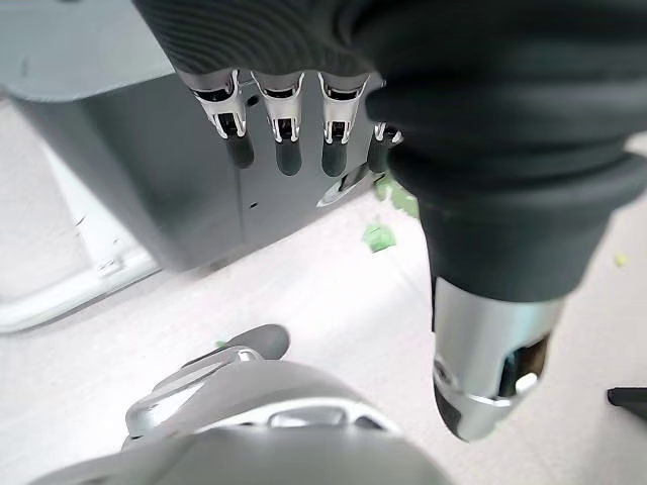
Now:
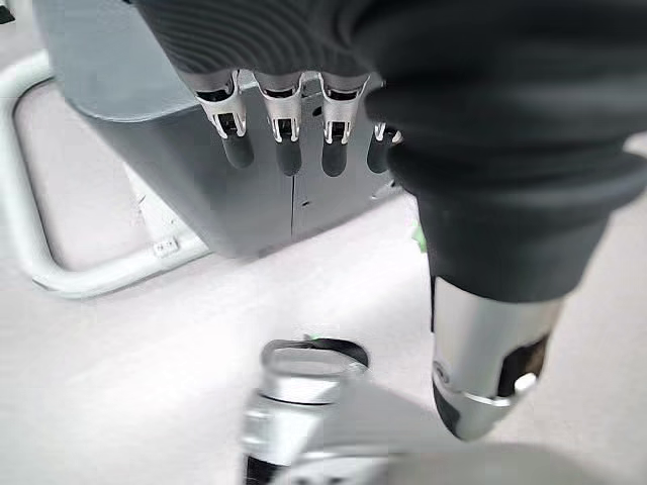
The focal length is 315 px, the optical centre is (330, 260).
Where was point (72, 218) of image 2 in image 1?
[2, 246]
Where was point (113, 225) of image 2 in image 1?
[49, 250]
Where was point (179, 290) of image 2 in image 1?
[125, 314]
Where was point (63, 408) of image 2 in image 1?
out of view
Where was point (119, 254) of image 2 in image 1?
[56, 280]
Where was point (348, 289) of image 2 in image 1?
[307, 297]
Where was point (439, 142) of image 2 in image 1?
on the gripper
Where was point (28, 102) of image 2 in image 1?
out of view
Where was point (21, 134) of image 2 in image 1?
out of view
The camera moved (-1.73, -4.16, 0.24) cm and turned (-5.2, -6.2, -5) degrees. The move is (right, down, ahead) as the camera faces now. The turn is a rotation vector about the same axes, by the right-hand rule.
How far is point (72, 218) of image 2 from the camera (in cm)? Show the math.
Match in image 1: (2, 246)
Lens distortion: small
Corrected for the turn = (2, 246) rotated by (5.2, 6.2, 5) degrees = (66, 195)
Parallax in y = 195 - 218 = -23 px
Pixels from centre = 195 - 260 = -65 px
Depth = (focal length * move down - pixels from centre * move ahead) / parallax = (315 * (-4.16) - (-65) * 0.24) / (-23) = (-1310.4 - (-15.6)) / (-23) = -1294.8 / (-23) = 56.3 cm
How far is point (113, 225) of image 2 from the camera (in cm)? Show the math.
Match in image 1: (49, 250)
Lens distortion: small
Corrected for the turn = (49, 250) rotated by (5.2, 6.2, 5) degrees = (106, 202)
Parallax in y = 202 - 225 = -23 px
Pixels from centre = 202 - 260 = -58 px
Depth = (focal length * move down - pixels from centre * move ahead) / parallax = (315 * (-4.16) - (-58) * 0.24) / (-23) = (-1310.4 - (-13.92)) / (-23) = -1296.48 / (-23) = 56.4 cm
